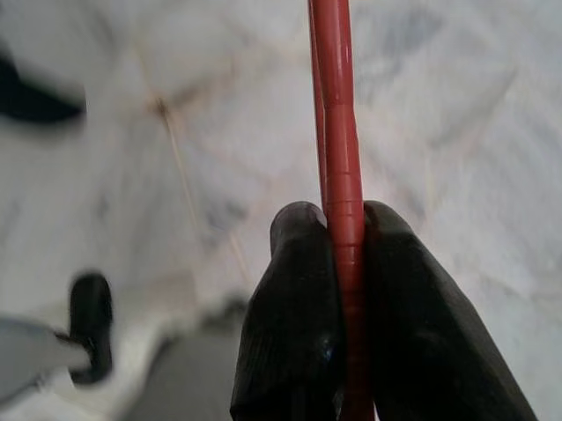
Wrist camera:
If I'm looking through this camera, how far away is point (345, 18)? 8.7 centimeters
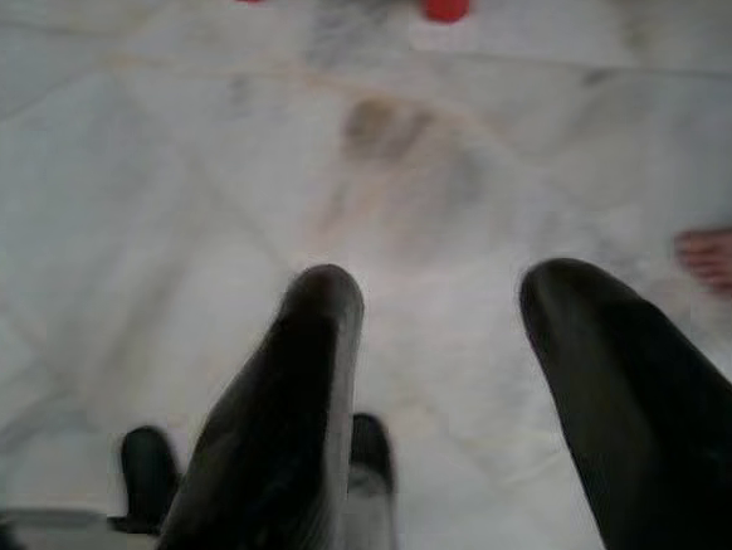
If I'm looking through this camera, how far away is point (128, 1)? 82.9 centimeters
